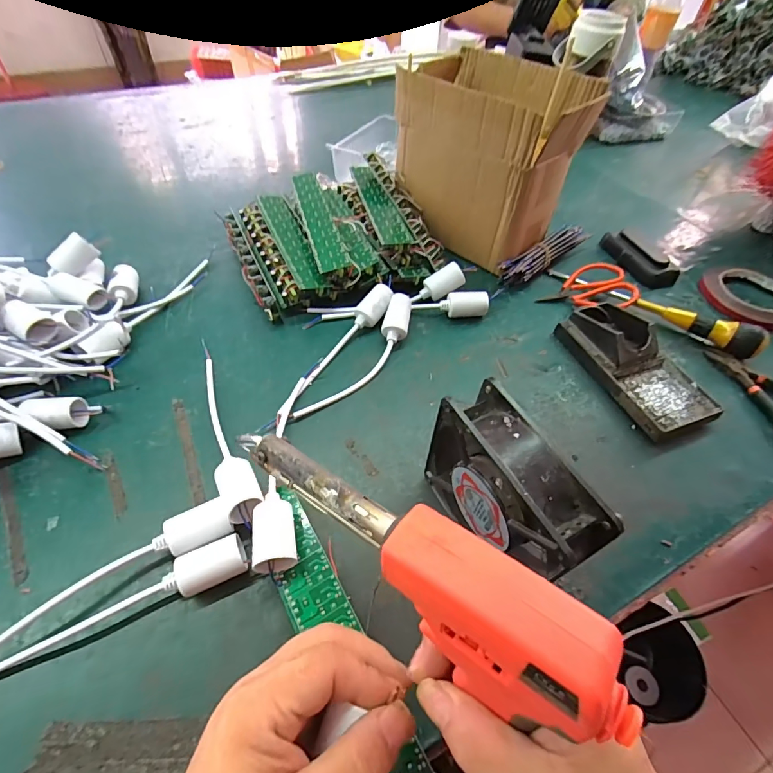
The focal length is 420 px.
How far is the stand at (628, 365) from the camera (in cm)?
42.7
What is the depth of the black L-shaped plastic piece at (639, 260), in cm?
55.5
